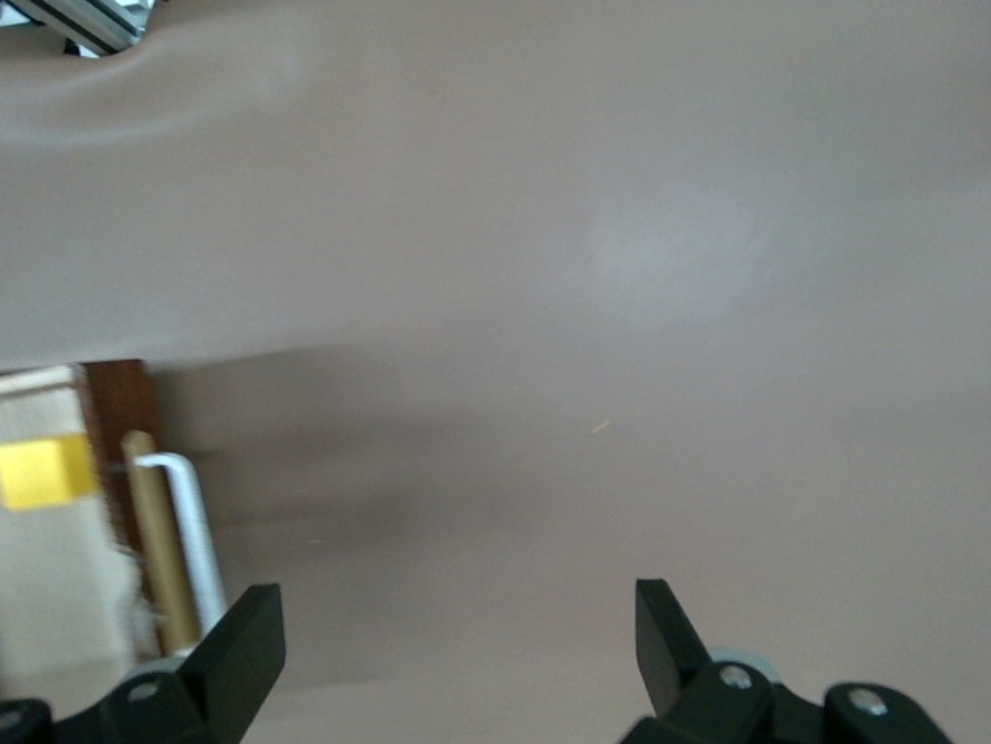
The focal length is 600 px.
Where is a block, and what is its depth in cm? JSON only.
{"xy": [48, 473], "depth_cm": 44.8}
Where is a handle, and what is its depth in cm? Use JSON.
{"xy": [186, 527], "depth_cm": 46.9}
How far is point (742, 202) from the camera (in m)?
0.562
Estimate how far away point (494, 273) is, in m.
0.582
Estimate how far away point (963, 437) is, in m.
0.569
